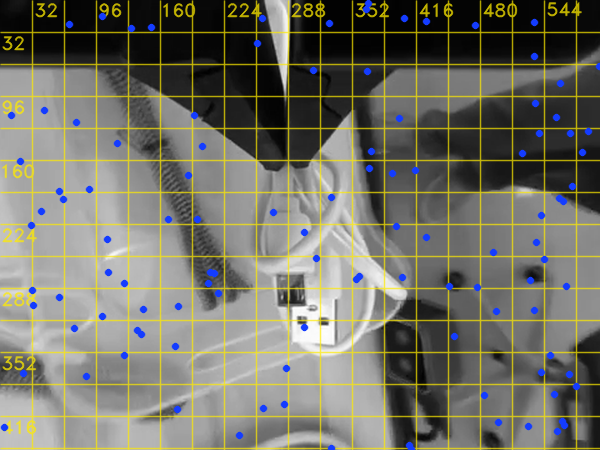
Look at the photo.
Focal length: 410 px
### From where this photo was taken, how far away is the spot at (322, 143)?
0.087 meters.

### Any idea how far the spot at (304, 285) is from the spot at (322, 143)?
0.047 meters.

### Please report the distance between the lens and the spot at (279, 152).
0.094 meters.

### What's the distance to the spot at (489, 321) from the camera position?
1.326 meters.

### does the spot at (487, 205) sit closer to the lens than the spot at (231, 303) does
No.

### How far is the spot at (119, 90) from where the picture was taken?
0.196 meters.

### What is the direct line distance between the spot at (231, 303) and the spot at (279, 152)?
0.156 meters.

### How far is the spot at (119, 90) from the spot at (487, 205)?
1.351 meters.

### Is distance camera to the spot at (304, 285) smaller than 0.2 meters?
Yes.

